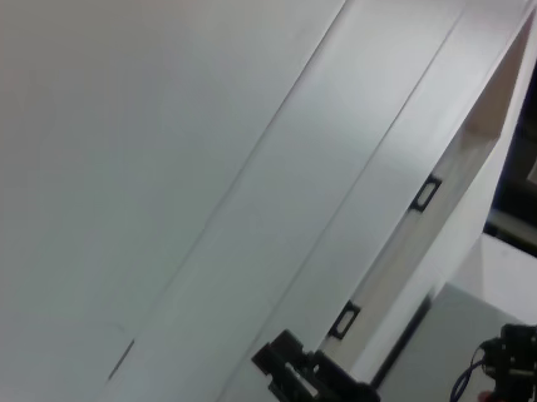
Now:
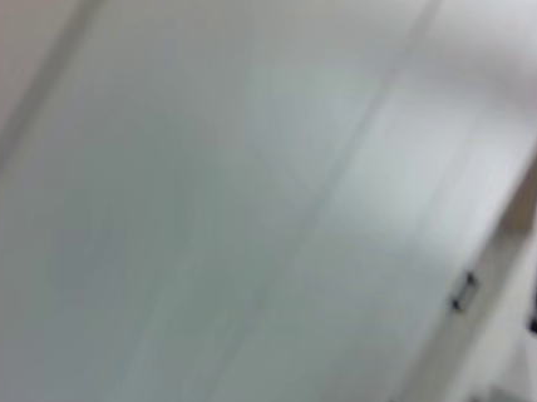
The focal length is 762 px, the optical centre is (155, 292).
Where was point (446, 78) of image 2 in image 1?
out of view
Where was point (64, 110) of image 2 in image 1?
out of view
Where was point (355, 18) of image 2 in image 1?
out of view
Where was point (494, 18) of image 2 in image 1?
out of view
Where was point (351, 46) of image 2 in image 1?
out of view
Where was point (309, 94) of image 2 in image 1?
out of view
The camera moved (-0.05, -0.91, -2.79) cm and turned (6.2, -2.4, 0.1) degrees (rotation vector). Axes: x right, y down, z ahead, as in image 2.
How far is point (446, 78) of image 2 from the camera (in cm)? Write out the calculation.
Match in image 1: out of view, so can't triangulate
Depth ≈ 74.8 cm
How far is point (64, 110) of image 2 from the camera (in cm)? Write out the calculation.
Match in image 1: out of view, so can't triangulate
Depth ≈ 40.0 cm
